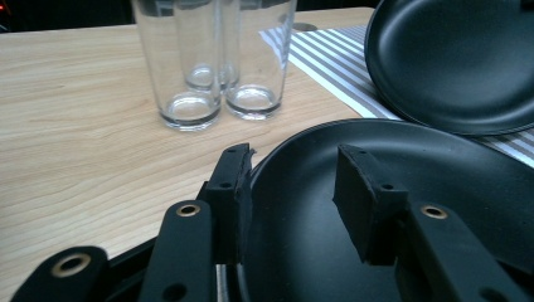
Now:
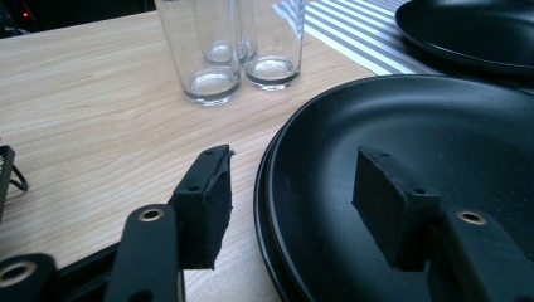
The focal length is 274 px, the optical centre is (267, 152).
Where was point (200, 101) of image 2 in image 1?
[177, 125]
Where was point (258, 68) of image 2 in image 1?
[240, 96]
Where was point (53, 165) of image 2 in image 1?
[2, 185]
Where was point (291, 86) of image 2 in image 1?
[271, 117]
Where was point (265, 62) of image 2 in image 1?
[247, 90]
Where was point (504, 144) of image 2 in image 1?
[471, 196]
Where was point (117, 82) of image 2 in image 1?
[90, 96]
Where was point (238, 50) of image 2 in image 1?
[220, 75]
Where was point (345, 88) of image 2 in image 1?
[324, 128]
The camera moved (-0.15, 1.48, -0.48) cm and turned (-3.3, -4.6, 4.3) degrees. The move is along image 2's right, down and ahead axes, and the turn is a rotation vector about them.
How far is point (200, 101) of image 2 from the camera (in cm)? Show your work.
In image 1: (177, 125)
Lens distortion: small
With the camera's turn undone = (177, 125) rotated by (3.3, 4.6, -4.3) degrees = (198, 116)
Parallax in y = 116 - 101 = 15 px
Pixels from centre = 116 - 152 = -36 px
Depth = (focal length · move down - pixels from centre · move ahead) / parallax = (274 · 1.48 - (-36) · (-0.48)) / 15 = (405.52 - 17.28) / 15 = 388.24 / 15 = 25.9 cm
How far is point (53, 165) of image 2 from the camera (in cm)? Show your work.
In image 1: (2, 185)
Lens distortion: small
With the camera's turn undone = (2, 185) rotated by (3.3, 4.6, -4.3) degrees = (45, 185)
Parallax in y = 185 - 165 = 20 px
Pixels from centre = 185 - 152 = 33 px
Depth = (focal length · move down - pixels from centre · move ahead) / parallax = (274 · 1.48 - 33 · (-0.48)) / 20 = (405.52 - (-15.84)) / 20 = 421.36 / 20 = 21.1 cm
